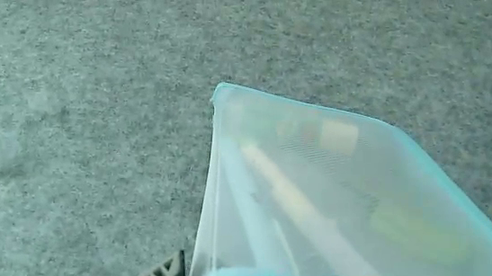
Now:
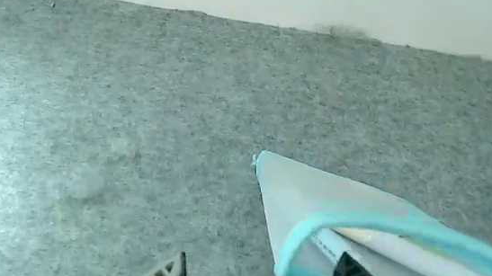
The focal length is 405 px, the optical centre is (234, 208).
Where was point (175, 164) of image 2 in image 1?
[112, 119]
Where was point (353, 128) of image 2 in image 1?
[325, 58]
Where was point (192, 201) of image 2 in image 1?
[137, 162]
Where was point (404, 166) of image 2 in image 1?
[387, 98]
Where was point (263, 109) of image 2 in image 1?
[216, 44]
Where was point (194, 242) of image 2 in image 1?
[142, 211]
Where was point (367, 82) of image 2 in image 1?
[337, 4]
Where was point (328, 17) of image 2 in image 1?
out of view
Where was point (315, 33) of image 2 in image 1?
out of view
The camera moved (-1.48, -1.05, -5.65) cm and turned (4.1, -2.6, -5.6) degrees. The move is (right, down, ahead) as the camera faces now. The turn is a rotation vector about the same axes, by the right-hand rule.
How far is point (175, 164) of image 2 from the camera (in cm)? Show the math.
Same point in image 1: (112, 119)
Lens distortion: small
Without the rotation = (112, 119) rotated by (-4.1, 2.6, 5.6) degrees = (141, 140)
Disparity in x = 141 - 175 = -34 px
Pixels from centre = 141 - 234 = -93 px
Depth = (focal length * move right - pixels from centre * move ahead) / disparity = (405 * (-1.48) - (-93) * (-5.65)) / (-34) = (-599.4 - 525.45) / (-34) = -1124.85 / (-34) = 33.1 cm
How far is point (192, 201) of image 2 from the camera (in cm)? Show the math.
Same point in image 1: (137, 162)
Lens distortion: small
Without the rotation = (137, 162) rotated by (-4.1, 2.6, 5.6) degrees = (160, 183)
Disparity in x = 160 - 192 = -32 px
Pixels from centre = 160 - 234 = -74 px
Depth = (focal length * move right - pixels from centre * move ahead) / disparity = (405 * (-1.48) - (-74) * (-5.65)) / (-32) = (-599.4 - 418.1) / (-32) = -1017.5 / (-32) = 31.8 cm
